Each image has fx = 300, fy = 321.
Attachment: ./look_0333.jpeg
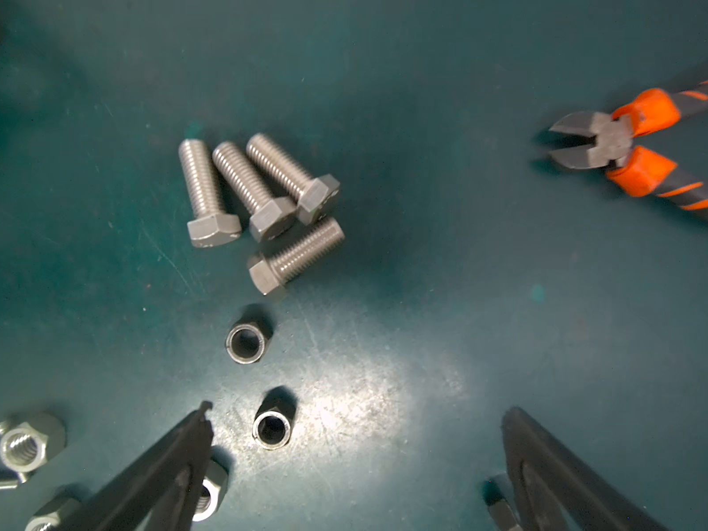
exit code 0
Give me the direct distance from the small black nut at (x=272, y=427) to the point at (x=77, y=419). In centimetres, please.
11.4 centimetres
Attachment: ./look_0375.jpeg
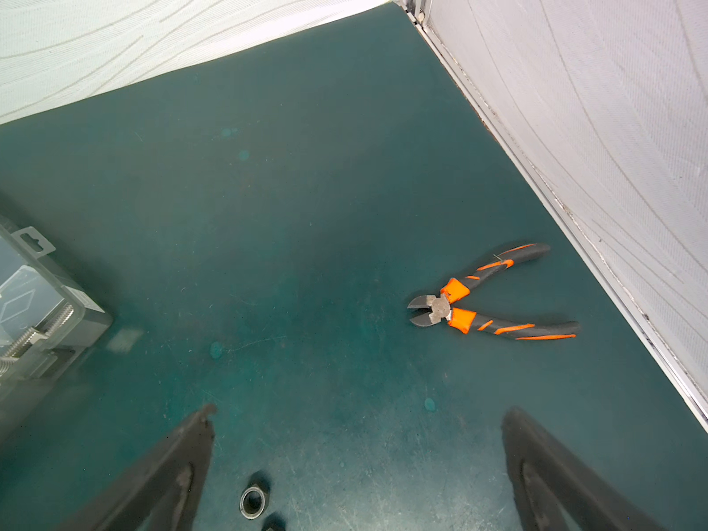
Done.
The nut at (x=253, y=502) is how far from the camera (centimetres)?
26.0 centimetres
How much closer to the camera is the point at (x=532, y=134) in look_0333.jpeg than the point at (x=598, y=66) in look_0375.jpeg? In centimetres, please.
12.0 centimetres
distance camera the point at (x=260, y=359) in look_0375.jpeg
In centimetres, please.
29.8 centimetres
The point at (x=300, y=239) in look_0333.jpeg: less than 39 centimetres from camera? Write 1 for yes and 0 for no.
1
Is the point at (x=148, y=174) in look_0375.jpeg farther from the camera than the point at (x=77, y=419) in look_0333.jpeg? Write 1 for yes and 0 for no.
1
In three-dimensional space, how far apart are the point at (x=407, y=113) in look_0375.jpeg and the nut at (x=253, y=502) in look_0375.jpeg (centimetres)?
43.0 centimetres
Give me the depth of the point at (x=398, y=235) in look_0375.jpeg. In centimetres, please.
33.6 centimetres
